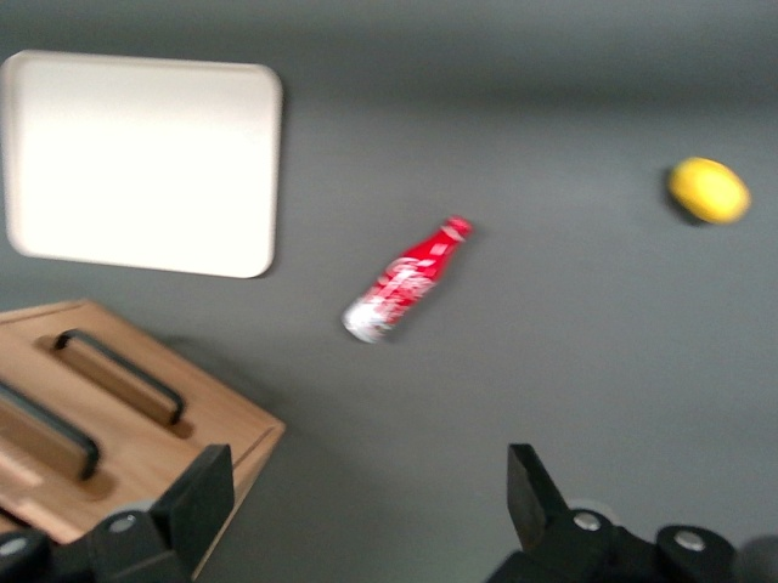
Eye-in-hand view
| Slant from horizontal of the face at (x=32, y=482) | 89° |
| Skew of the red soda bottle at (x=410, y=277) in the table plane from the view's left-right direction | 46° |
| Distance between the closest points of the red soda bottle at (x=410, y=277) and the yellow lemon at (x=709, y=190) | 0.242 meters |
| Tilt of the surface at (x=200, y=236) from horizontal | 0° |
